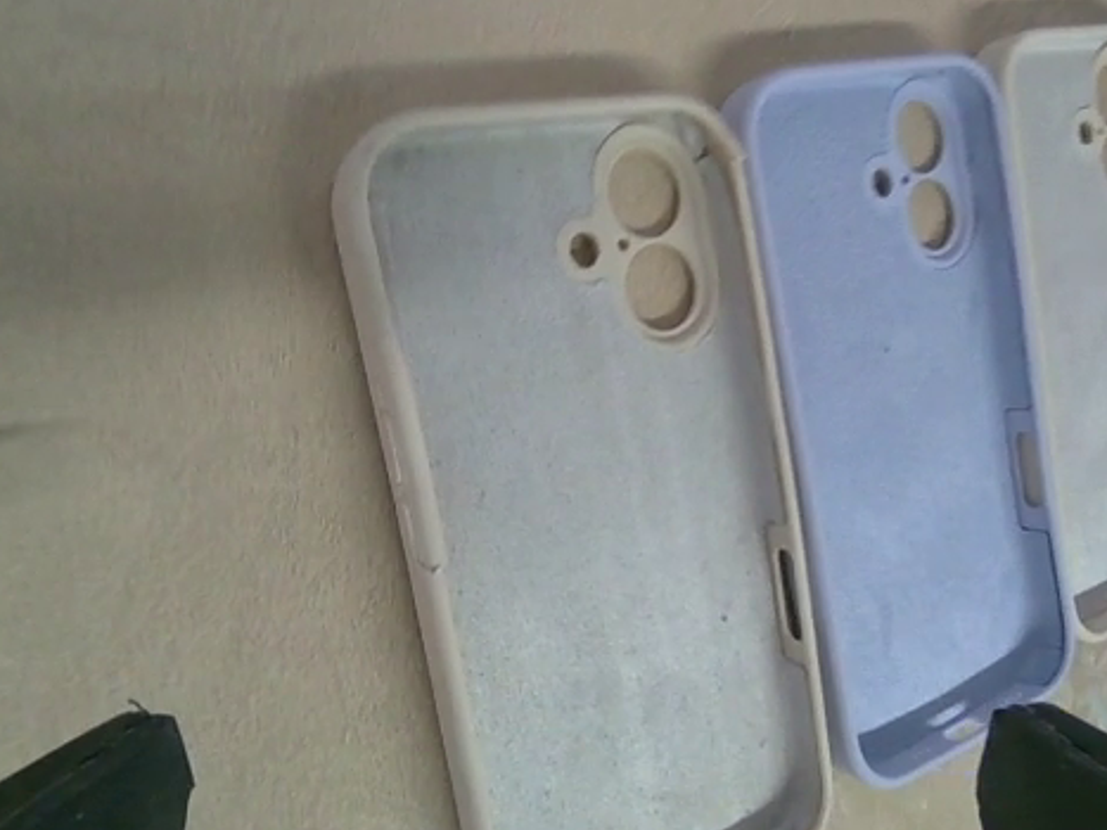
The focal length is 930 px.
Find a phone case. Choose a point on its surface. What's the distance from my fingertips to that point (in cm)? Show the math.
Where the fingertips would meet: pixel (582, 760), depth ≈ 9.5 cm
Phone case: pixel (901, 340), depth ≈ 20.4 cm
Forward = object depth - fingertip depth = 20.4 - 9.5 = 10.9 cm
Right of the fingertips ≈ 7.2 cm
Down from the fingertips ≈ -5.4 cm
Distance = sqrt(forward^2 + right^2 + down^2) = sqrt(10.9^2 + 7.2^2 + (-5.4)^2) = 14.1 cm
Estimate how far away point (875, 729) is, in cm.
20.4
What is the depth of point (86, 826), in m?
0.08
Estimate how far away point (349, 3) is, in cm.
14.6
